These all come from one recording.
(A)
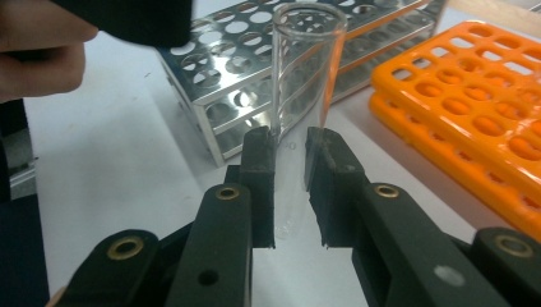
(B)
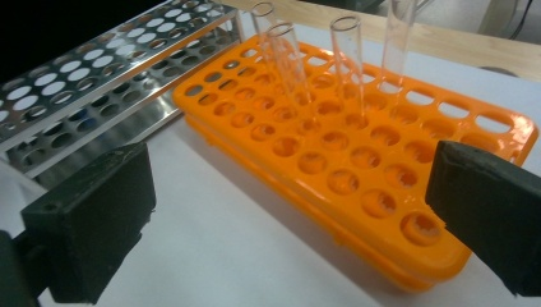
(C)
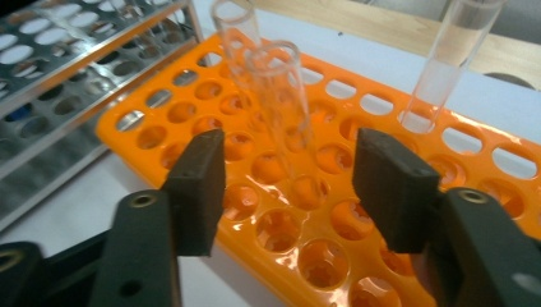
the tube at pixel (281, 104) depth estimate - 82 mm
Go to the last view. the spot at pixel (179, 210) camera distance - 72 mm
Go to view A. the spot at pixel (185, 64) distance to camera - 199 mm
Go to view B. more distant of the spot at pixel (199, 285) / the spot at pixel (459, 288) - the spot at pixel (199, 285)
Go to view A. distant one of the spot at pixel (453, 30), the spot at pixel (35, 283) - the spot at pixel (453, 30)
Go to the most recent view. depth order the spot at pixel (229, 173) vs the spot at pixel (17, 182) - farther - the spot at pixel (17, 182)
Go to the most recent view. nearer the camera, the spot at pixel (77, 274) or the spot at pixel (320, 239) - the spot at pixel (77, 274)
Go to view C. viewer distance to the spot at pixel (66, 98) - 188 mm
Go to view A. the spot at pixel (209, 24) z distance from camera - 229 mm
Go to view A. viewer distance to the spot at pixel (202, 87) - 182 mm
